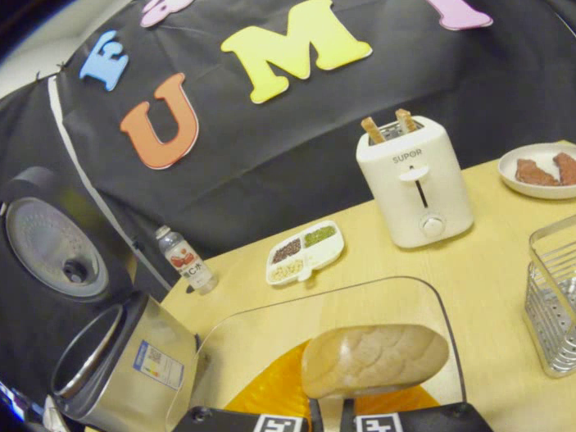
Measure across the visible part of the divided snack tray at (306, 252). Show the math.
Real size ≈ 17.2 cm
Opposite edges: (265, 275), (343, 235)
Size in the image = √((343 - 265)² + (275 - 235)²) = 88 px
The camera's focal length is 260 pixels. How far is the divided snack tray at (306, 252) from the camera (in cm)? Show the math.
Distance = focal length · real size / size in the image = 260 · 17.2 / 88 = 50.8 cm
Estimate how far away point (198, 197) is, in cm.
73.7
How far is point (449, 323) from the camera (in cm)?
23.5
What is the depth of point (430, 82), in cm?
48.6
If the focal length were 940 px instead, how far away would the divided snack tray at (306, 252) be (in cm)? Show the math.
Distance = focal length · real size / size in the image = 940 · 17.2 / 88 = 183.7 cm
